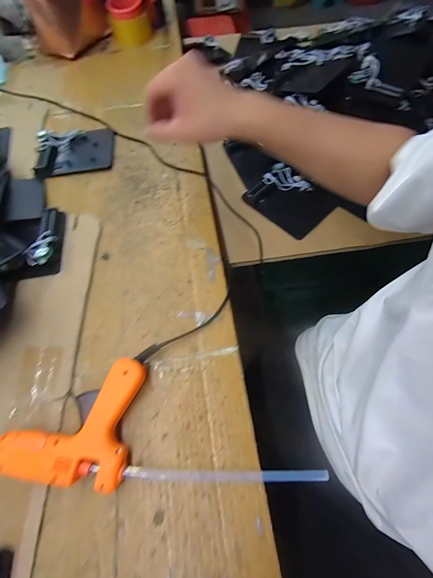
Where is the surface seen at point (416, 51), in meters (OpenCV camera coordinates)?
(0.377, -0.449, 0.500)

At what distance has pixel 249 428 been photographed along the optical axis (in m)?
0.269

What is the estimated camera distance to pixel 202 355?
0.303m

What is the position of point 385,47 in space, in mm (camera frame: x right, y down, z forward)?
(326, -465, 509)

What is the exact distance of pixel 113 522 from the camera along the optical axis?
0.777ft

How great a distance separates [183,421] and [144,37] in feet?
3.022

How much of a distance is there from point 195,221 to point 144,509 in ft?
1.120

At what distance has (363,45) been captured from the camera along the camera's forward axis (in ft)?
1.788

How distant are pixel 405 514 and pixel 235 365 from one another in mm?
213

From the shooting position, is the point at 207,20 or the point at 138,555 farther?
the point at 207,20

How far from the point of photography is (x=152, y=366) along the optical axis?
0.300 meters

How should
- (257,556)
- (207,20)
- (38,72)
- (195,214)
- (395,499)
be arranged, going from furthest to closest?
(207,20), (38,72), (195,214), (395,499), (257,556)

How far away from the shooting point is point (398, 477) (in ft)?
0.822

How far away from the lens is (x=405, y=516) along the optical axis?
0.257 meters

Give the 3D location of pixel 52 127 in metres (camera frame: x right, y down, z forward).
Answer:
(-0.332, -0.327, 0.537)

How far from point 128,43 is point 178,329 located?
32.32 inches

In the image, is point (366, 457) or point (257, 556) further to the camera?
point (366, 457)

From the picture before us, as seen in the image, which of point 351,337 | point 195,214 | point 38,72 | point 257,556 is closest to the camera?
point 257,556

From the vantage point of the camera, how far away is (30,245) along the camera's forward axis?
356 millimetres

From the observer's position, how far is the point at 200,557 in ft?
0.737

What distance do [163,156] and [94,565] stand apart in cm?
52.5

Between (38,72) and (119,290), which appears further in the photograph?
(38,72)

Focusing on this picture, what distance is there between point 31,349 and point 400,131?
1.605 ft
